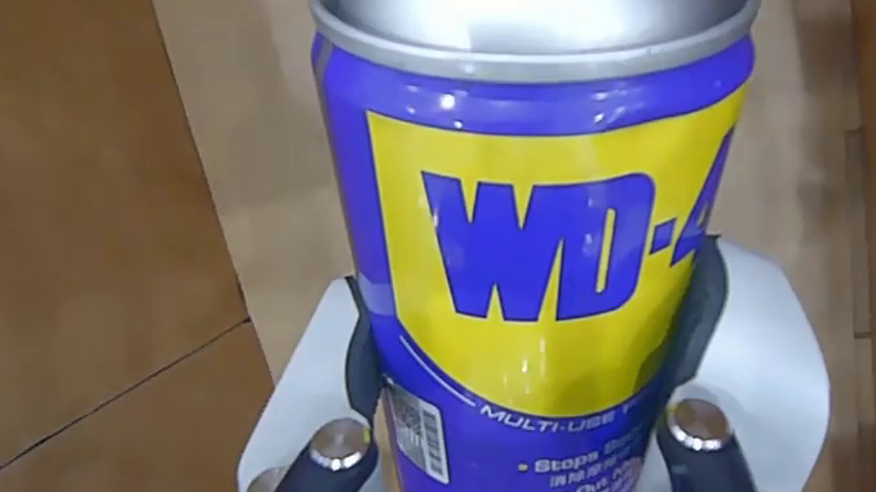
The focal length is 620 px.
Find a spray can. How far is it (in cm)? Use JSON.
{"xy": [531, 57], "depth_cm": 6.8}
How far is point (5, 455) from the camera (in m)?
0.15
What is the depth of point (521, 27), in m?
0.07
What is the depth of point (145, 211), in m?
0.20
